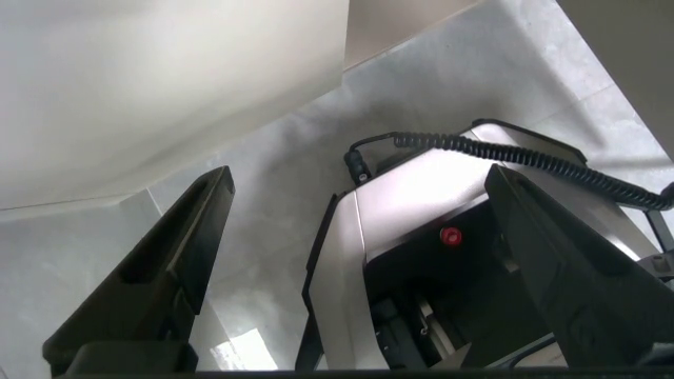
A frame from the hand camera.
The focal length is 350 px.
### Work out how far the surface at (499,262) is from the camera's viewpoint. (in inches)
About 19 in.

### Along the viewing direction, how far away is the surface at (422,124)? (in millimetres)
About 687 mm.

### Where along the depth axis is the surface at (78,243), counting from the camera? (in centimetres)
About 47 cm.

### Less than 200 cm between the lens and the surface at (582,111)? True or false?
True.

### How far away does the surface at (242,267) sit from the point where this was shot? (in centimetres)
About 69 cm.

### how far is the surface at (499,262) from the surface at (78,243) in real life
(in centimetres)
About 59 cm.

